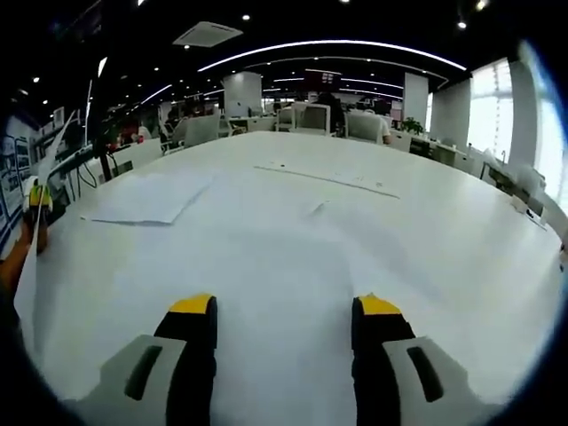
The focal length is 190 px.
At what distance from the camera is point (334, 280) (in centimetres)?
13.5

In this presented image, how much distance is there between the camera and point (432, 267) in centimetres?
13.4

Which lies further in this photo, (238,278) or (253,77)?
(253,77)

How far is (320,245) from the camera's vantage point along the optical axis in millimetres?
172

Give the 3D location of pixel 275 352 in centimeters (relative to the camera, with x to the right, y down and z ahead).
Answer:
(-0.5, 8.0, 8.7)

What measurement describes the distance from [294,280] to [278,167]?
28.0 cm

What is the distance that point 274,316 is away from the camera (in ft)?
0.359

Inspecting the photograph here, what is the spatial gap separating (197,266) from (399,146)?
2959 millimetres

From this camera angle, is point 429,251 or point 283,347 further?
point 429,251

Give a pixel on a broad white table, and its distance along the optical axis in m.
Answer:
[373,240], 0.175 m

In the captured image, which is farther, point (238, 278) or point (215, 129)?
point (215, 129)

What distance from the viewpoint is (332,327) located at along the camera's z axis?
10.1 centimetres

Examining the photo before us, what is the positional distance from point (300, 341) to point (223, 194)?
22.6 centimetres

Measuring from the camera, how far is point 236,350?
0.286ft

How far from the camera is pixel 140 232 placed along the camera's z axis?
182 mm

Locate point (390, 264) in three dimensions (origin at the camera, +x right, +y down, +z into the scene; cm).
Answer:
(9.7, 4.4, 14.5)

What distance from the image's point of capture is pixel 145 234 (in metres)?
0.180

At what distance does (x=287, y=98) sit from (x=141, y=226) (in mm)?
6200
